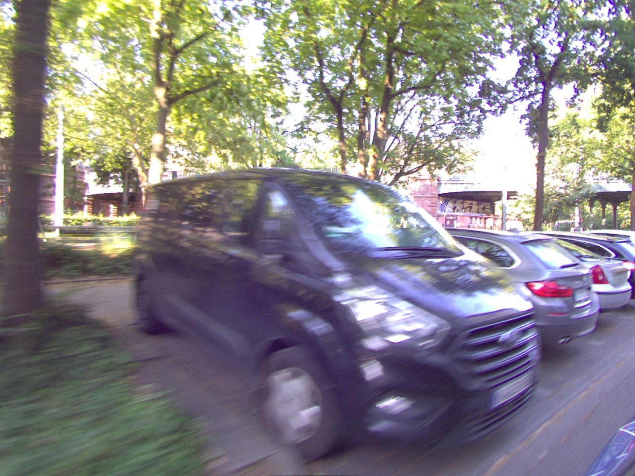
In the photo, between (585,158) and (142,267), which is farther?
(585,158)

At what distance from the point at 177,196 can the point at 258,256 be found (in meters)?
2.03

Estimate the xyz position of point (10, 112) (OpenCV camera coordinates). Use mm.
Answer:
(-2692, -1064, 3429)

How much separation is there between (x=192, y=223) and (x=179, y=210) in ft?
1.20

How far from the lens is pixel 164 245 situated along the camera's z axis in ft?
14.5

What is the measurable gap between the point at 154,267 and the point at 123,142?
3249 cm

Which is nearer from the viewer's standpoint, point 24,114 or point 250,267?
point 250,267

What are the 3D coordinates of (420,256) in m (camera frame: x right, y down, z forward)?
(0.69, 0.12, 2.66)

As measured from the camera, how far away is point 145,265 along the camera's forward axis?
4957 millimetres

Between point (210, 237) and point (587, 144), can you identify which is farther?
point (587, 144)

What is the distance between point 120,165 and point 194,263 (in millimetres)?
41821

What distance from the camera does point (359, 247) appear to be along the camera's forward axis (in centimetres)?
268

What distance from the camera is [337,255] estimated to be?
7.96ft

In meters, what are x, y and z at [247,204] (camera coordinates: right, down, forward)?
(-0.64, -0.29, 3.61)

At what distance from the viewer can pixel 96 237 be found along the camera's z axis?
926cm

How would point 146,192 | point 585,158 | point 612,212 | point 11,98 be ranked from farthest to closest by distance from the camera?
point 612,212 > point 585,158 > point 146,192 > point 11,98

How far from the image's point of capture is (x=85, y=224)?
13.5 m

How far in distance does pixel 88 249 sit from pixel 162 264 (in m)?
6.90

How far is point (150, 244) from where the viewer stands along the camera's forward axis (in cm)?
490

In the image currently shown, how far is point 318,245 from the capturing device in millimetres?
2565

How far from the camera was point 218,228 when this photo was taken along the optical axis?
3505mm

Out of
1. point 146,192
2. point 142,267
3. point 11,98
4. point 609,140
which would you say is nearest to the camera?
point 11,98

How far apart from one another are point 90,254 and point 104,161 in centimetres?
2695
